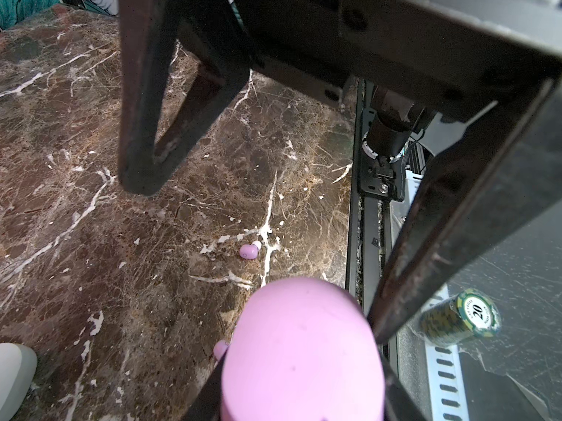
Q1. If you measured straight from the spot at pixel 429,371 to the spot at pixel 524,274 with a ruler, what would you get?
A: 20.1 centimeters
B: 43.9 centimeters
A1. A

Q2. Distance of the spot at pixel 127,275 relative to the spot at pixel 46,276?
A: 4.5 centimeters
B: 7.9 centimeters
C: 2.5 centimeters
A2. B

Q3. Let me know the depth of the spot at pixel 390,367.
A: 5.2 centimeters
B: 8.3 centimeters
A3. B

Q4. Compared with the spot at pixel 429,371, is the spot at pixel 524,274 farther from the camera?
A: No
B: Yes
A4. B

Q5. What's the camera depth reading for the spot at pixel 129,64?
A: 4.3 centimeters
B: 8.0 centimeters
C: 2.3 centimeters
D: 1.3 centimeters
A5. B

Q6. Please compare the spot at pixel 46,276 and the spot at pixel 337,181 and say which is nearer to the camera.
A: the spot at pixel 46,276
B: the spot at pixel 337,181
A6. A

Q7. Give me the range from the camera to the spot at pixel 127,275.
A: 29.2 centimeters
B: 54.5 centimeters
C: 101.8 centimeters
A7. A

